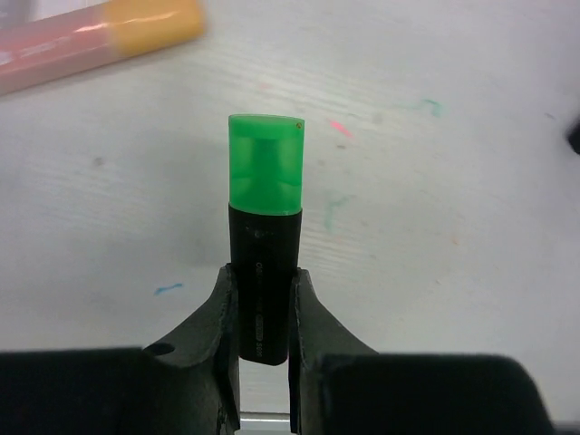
width of the mint pen: 25mm
